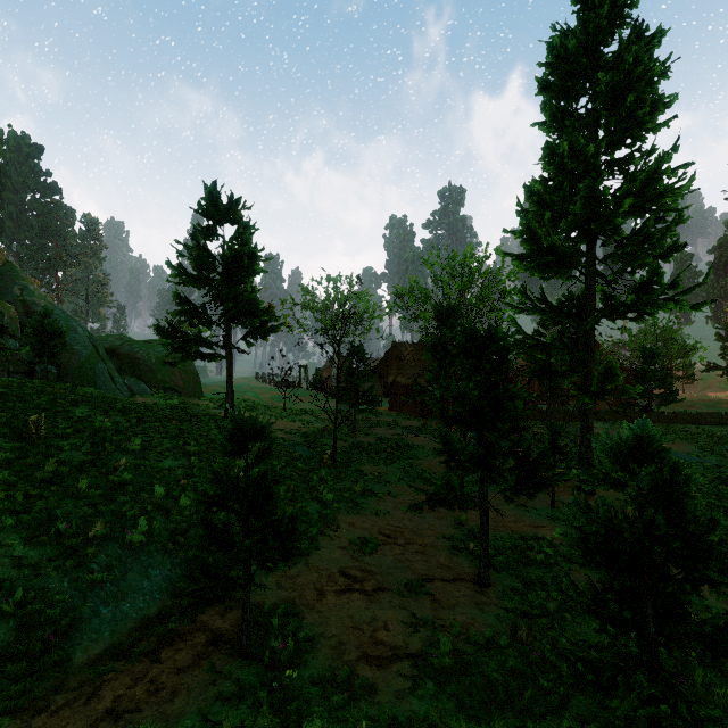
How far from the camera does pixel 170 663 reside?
17.0 ft

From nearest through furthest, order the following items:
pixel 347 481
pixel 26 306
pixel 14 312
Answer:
pixel 347 481
pixel 14 312
pixel 26 306

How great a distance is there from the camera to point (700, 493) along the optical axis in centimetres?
1703

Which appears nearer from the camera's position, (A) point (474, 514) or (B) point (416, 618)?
(B) point (416, 618)

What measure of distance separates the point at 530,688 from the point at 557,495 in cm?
1373

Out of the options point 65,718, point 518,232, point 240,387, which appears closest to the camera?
point 65,718

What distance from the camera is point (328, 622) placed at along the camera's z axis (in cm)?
645

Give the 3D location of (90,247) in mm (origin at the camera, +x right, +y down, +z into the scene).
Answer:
(-55334, -23583, 73625)

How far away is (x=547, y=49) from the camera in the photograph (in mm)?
16328

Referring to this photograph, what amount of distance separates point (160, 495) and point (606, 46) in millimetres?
23373

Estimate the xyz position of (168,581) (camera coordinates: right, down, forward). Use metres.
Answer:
(-3.63, 4.05, 6.77)

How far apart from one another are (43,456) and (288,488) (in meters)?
6.58

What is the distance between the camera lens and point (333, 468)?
1612 cm

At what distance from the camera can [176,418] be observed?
15977 millimetres

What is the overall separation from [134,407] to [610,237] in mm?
21284

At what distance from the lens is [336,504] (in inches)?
482

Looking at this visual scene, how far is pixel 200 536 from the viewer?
554 cm

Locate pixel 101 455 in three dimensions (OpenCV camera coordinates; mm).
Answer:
(-7383, 2579, 10250)

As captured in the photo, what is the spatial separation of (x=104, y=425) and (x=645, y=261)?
2193cm

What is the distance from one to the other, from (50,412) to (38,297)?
14.9 m

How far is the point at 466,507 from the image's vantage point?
29.5 ft

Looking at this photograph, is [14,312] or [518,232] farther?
[14,312]
